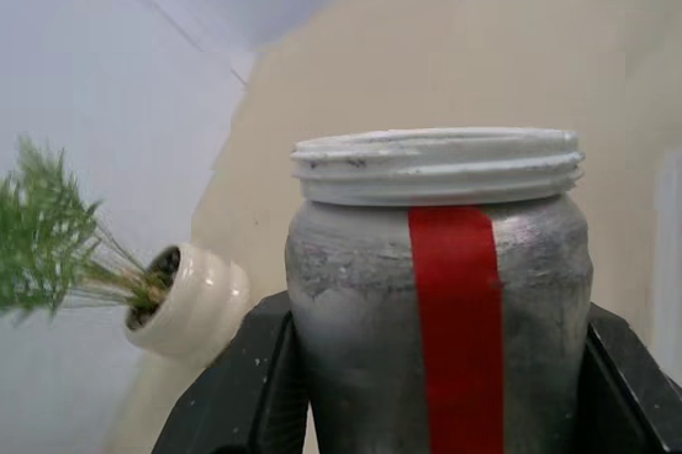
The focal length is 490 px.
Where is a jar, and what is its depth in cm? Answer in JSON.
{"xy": [439, 343], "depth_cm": 6.1}
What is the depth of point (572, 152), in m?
0.07
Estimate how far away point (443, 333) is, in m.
0.06
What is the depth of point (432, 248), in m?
0.06
